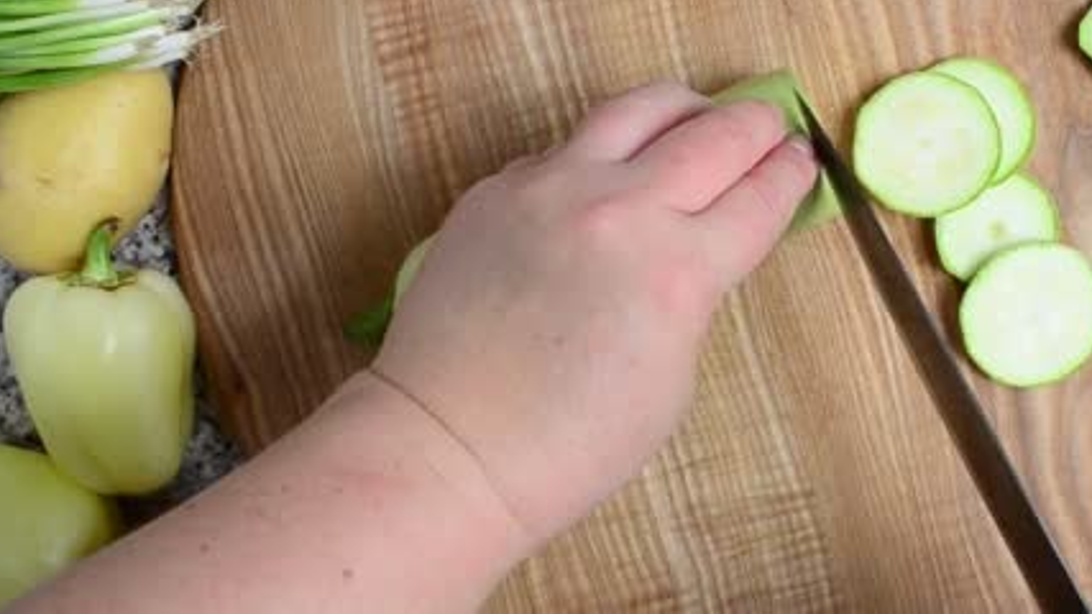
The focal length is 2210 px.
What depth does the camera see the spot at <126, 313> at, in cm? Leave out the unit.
79.6
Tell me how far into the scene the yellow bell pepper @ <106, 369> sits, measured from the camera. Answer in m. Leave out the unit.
0.796
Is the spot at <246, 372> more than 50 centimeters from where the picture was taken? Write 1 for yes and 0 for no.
1
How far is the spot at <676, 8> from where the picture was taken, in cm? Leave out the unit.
81.1
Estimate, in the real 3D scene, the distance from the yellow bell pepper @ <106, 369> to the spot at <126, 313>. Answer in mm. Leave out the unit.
22
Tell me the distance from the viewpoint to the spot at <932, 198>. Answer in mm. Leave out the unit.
791
